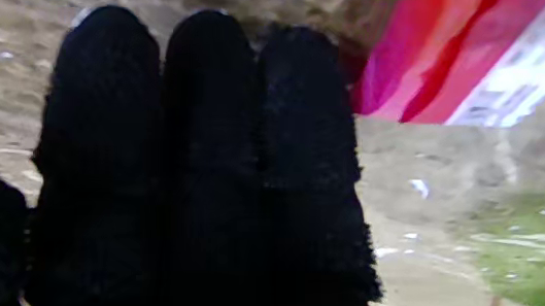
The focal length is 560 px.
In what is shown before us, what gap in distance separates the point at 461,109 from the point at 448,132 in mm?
11

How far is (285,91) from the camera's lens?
10.5cm

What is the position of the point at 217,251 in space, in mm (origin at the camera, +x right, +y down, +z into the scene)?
(-10, 17, 95)

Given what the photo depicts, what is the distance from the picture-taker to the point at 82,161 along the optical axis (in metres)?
0.086

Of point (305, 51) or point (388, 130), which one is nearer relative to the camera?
point (305, 51)

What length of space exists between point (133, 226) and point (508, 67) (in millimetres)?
78

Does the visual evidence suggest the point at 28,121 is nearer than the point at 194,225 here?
No

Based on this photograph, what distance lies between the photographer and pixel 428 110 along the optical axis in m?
0.131

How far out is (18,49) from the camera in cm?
12.2

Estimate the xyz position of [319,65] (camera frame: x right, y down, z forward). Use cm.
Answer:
(0.8, -1.6, 10.7)

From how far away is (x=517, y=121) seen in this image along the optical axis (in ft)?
0.443

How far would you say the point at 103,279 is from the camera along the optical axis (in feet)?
0.277

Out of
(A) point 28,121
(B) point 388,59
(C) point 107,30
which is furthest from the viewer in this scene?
(A) point 28,121

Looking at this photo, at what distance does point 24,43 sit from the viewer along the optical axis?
120 millimetres

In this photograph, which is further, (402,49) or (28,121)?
(28,121)

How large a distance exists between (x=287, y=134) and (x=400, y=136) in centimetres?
5.0

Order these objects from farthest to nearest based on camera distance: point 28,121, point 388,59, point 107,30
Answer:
point 28,121
point 388,59
point 107,30

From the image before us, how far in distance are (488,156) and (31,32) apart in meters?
0.114

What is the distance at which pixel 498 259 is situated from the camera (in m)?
0.226

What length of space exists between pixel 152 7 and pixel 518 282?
20.7 centimetres

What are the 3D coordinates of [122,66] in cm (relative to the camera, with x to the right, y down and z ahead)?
(-2.5, -1.4, 8.9)

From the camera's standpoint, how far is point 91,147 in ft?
0.282
